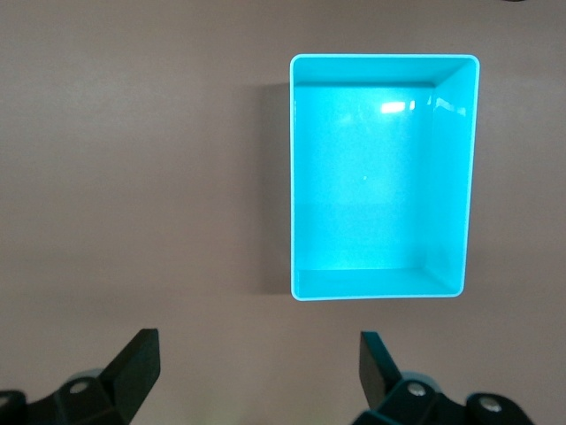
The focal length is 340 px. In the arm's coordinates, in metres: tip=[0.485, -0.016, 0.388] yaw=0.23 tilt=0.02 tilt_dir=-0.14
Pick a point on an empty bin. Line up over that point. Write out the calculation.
Empty bin: at (293, 177)
Spot straight below the gripper: (272, 221)
Gap right in the image ≈ 0.031 m
Gap up in the image ≈ 0.071 m
Image right, in the arm's axes = (cos(yaw), sin(yaw)) = (cos(0.23), sin(0.23)) = (0.974, 0.228)
Image up, in the arm's axes = (-sin(yaw), cos(yaw)) = (-0.228, 0.974)
Move = gap right * image right + gap up * image up = 0.031 * (0.974, 0.228) + 0.071 * (-0.228, 0.974) = (0.014, 0.076) m
New position = tip + move = (0.485, -0.016) + (0.014, 0.076) = (0.499, 0.060) m
Length of the move = sqrt(0.014^2 + 0.076^2) = 0.077 m
Already lined up (within 0.02 m)? 0.077 >= 0.02, so no
